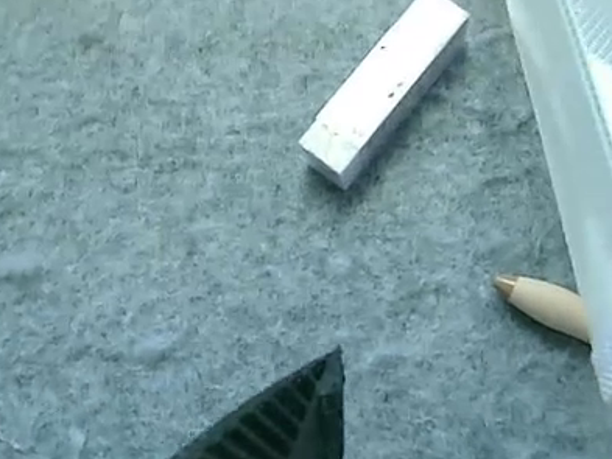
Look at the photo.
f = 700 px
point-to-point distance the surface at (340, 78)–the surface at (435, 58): 3.3 cm
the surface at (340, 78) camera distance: 21.7 cm
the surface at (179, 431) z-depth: 19.3 cm
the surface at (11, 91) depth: 23.3 cm
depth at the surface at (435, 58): 19.6 cm
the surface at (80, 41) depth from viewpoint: 23.4 cm
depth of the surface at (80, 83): 23.0 cm
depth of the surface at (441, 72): 20.6 cm
